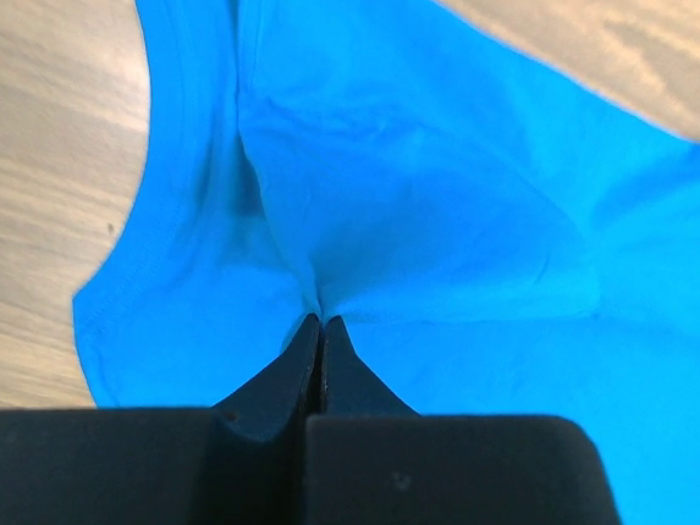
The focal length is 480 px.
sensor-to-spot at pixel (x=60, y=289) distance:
229 mm
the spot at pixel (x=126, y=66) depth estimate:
213 mm
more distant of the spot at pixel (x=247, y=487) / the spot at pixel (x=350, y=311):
the spot at pixel (x=350, y=311)
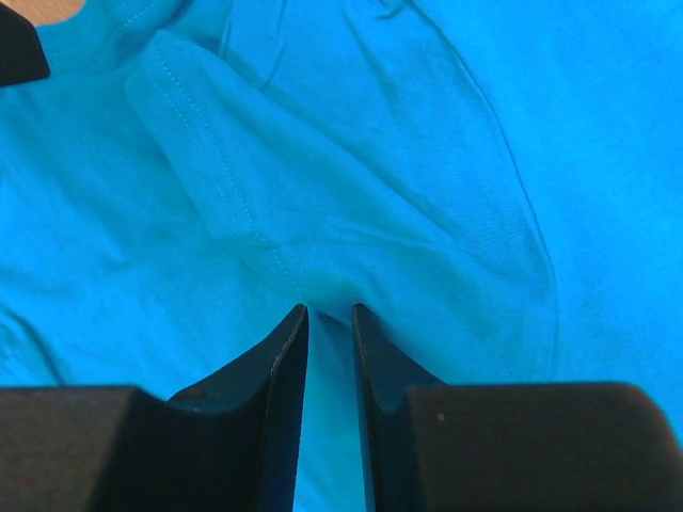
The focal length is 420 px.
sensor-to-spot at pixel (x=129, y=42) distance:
163 mm
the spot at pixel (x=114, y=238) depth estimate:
176 mm
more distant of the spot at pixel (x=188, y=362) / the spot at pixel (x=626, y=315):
the spot at pixel (x=188, y=362)
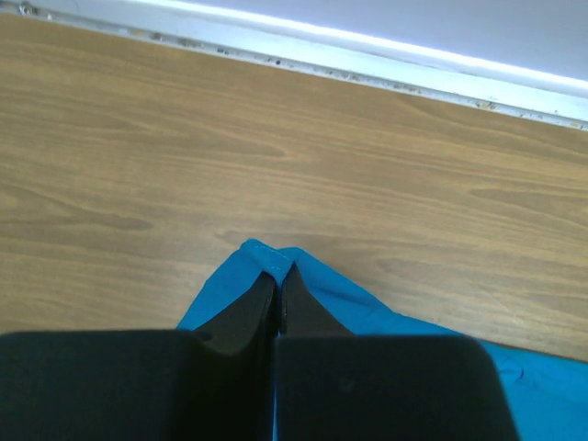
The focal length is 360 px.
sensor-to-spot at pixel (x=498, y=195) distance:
280 mm
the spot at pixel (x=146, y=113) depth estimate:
286 mm
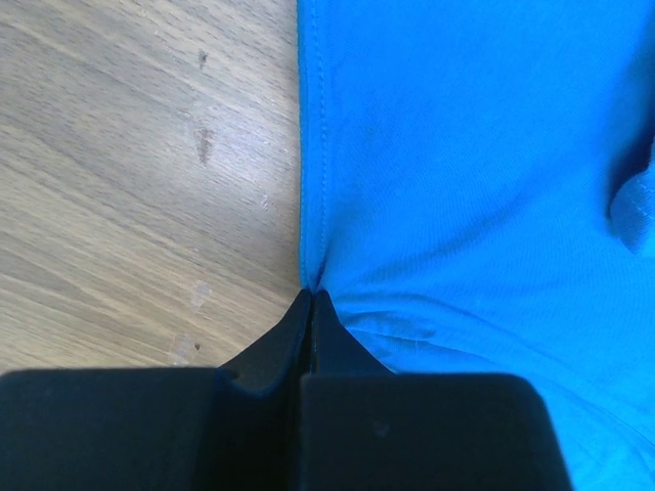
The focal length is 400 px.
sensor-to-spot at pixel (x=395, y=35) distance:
112 mm
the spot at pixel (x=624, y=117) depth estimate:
120 mm
